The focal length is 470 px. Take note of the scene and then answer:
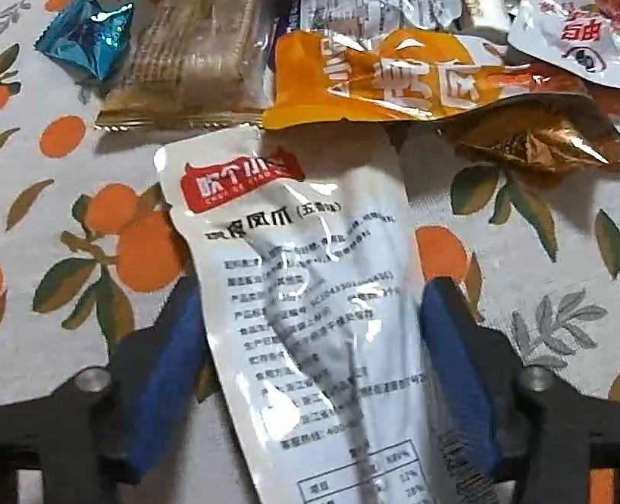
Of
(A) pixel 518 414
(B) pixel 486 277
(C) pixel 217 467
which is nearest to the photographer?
(A) pixel 518 414

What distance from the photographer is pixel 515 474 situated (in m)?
0.069

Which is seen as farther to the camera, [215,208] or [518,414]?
[215,208]

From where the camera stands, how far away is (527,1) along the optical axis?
17.5cm

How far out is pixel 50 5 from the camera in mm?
202

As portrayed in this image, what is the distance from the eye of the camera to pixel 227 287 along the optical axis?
0.424ft

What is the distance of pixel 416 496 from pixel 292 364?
47mm

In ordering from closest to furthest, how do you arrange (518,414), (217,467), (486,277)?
(518,414) → (217,467) → (486,277)

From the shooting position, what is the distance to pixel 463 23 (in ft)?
0.578

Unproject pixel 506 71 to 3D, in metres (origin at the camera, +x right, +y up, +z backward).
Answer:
(0.072, 0.063, -0.149)

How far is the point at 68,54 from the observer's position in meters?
0.173

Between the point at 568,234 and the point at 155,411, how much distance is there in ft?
0.451

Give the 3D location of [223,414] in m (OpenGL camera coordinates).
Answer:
(-0.023, -0.044, -0.118)

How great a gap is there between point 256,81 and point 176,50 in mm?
32

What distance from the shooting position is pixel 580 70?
0.146 m

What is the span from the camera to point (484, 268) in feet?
0.456

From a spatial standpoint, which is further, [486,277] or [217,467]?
[486,277]

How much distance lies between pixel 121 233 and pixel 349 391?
0.085 meters

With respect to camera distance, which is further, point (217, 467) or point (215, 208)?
point (215, 208)

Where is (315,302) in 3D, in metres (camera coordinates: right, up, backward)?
(0.001, -0.013, -0.124)

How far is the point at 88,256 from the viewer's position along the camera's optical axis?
0.451 ft

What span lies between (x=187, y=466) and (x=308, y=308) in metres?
0.054

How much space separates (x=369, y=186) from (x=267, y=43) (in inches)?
3.24
